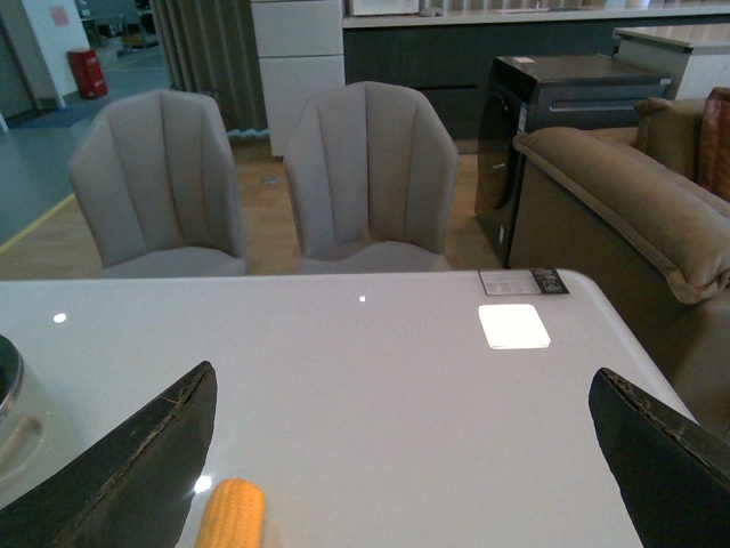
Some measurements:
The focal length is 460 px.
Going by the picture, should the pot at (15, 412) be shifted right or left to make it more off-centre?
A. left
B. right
A. left

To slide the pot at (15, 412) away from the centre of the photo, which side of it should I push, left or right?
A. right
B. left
A. right

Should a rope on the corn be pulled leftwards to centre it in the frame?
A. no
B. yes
A. no

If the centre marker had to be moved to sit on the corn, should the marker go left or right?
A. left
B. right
A. left

